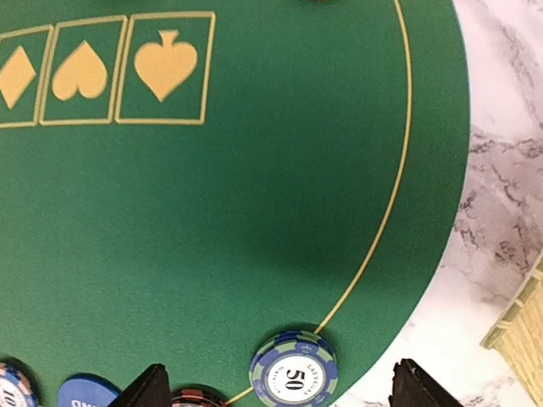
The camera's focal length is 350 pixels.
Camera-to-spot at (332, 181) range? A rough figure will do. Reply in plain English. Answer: That's 15cm.
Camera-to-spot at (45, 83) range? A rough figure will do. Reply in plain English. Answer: That's 15cm.
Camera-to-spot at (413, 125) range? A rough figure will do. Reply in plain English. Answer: That's 15cm.
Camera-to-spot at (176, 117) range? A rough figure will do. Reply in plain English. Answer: That's 15cm.
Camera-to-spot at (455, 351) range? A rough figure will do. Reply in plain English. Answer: That's 16cm.
